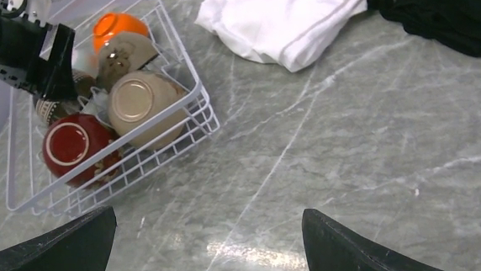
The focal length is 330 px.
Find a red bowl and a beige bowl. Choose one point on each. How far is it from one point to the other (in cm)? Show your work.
Red bowl: pixel (76, 137), depth ≈ 44.9 cm
Beige bowl: pixel (129, 51), depth ≈ 48.1 cm
Offset in the image plane ≈ 14.4 cm
Depth offset = 48.1 - 44.9 = 3.2 cm
Straight-line distance = sqrt(offset in the image plane^2 + depth offset^2) = sqrt(14.4^2 + 3.2^2) = 14.8 cm
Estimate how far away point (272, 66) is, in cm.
49.6
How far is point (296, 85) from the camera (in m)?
0.46
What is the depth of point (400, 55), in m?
0.41
